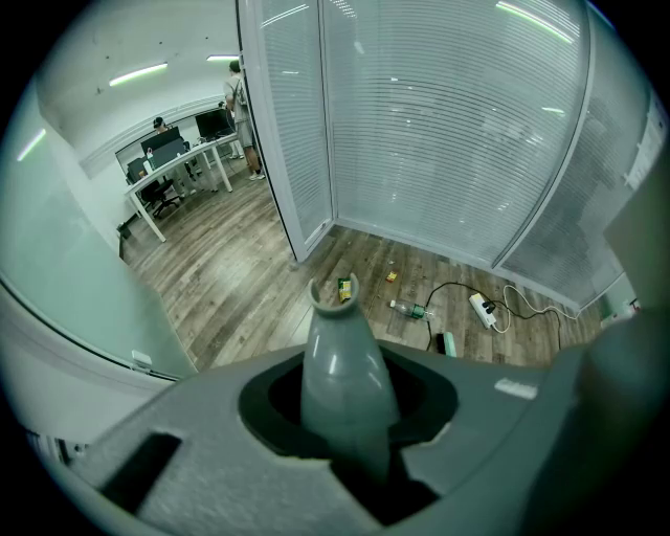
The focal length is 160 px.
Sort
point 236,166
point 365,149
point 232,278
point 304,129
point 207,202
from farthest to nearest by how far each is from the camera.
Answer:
point 236,166 > point 207,202 > point 232,278 > point 365,149 > point 304,129

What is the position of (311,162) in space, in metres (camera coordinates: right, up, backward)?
(-0.161, 0.608, -0.827)

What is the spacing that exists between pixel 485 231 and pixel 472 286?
0.37 meters

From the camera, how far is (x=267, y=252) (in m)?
1.15

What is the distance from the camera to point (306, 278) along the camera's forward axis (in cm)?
97.7

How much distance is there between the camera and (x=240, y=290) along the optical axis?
0.93 m

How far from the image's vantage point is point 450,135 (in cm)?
55.5

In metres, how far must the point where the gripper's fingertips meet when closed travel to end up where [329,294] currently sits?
0.80

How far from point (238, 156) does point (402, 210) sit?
191.19 inches

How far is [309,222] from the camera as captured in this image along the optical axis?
1.04 metres

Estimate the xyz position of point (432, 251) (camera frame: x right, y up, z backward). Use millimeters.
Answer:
(704, 106, -1082)

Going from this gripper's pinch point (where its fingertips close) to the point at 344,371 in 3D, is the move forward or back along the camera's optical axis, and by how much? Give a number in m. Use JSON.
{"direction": "back", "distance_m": 0.038}

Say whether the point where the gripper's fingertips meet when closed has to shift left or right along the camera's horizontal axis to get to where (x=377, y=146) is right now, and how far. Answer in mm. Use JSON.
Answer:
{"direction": "right", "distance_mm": 215}

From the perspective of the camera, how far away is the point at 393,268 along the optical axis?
3.283 ft

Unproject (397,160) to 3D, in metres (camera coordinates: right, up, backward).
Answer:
(0.339, 0.612, -0.789)

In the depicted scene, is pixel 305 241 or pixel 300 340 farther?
pixel 305 241

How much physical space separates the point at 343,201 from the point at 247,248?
0.86 meters

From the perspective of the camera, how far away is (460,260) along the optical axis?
1.02 m

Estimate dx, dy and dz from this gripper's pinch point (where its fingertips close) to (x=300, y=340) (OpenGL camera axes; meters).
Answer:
(-0.196, -0.320, -0.623)

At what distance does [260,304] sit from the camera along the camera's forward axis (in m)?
0.87

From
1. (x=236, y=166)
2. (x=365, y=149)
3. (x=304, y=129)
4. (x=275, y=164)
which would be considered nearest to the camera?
(x=275, y=164)

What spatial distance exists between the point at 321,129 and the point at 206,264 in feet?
4.36

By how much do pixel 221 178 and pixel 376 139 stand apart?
357.4 cm

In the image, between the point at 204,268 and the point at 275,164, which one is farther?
the point at 204,268

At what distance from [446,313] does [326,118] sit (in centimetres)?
133.2

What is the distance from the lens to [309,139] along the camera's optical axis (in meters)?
0.73
